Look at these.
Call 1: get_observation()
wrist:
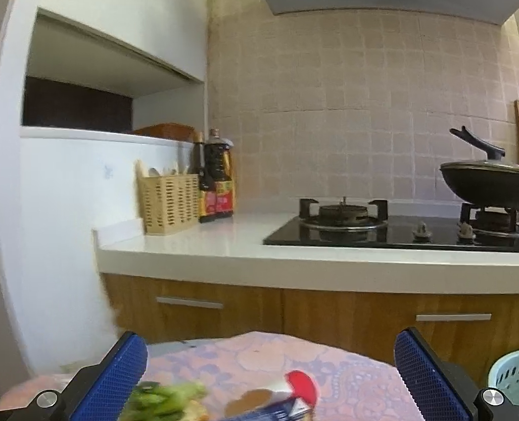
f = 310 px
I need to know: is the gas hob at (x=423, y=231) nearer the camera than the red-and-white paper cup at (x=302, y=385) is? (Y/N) N
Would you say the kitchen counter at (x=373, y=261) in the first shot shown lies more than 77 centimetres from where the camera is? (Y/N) N
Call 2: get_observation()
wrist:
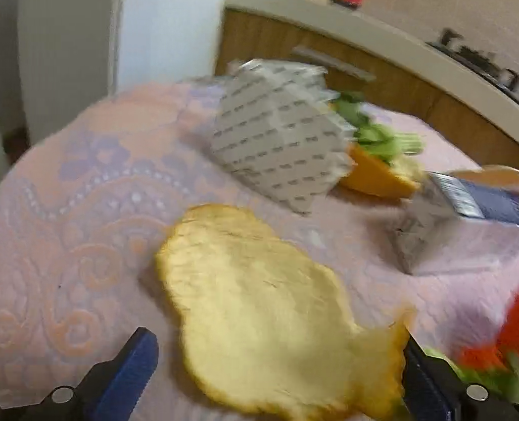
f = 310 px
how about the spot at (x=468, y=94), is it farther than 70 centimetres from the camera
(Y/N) N
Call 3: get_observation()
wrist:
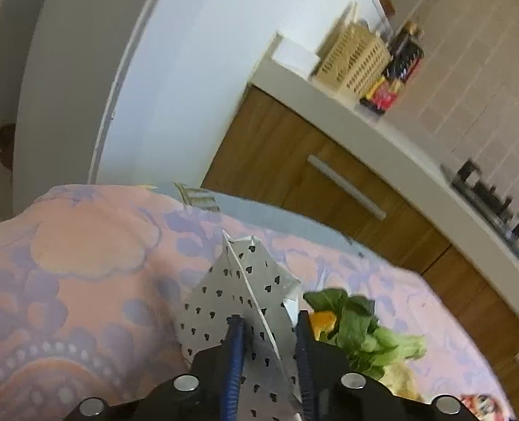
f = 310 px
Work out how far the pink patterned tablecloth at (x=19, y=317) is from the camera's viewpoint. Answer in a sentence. The depth at the pink patterned tablecloth at (x=19, y=317) is 11.1 centimetres.
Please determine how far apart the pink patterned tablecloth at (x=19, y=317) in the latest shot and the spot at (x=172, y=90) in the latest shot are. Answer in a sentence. The estimated distance from the spot at (x=172, y=90) in the latest shot to the pink patterned tablecloth at (x=19, y=317) in the latest shot is 30.6 centimetres.
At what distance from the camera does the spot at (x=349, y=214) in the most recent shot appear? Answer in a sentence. Seen from the camera, the spot at (x=349, y=214) in the most recent shot lies at a depth of 45.1 centimetres.
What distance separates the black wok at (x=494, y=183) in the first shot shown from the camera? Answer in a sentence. The distance from the camera to the black wok at (x=494, y=183) in the first shot shown is 54.2 centimetres.
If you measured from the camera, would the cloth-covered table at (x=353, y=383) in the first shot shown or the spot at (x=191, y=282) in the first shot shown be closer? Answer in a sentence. Between the cloth-covered table at (x=353, y=383) in the first shot shown and the spot at (x=191, y=282) in the first shot shown, the one that comes first in depth is the cloth-covered table at (x=353, y=383) in the first shot shown.
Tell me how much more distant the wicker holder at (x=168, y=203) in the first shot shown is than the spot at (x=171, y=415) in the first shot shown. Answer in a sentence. Along the optical axis, the wicker holder at (x=168, y=203) in the first shot shown is offset behind the spot at (x=171, y=415) in the first shot shown by 47.8 centimetres.
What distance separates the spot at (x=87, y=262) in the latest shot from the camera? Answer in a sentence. In camera coordinates, the spot at (x=87, y=262) in the latest shot has a depth of 15.6 centimetres.
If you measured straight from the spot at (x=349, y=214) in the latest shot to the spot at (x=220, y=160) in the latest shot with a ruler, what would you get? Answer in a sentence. distance from the spot at (x=349, y=214) in the latest shot to the spot at (x=220, y=160) in the latest shot is roughly 24.4 centimetres
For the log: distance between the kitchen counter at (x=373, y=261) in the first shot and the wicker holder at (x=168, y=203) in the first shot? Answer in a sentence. Measured in 3D, the distance from the kitchen counter at (x=373, y=261) in the first shot to the wicker holder at (x=168, y=203) in the first shot is 49.3 centimetres.
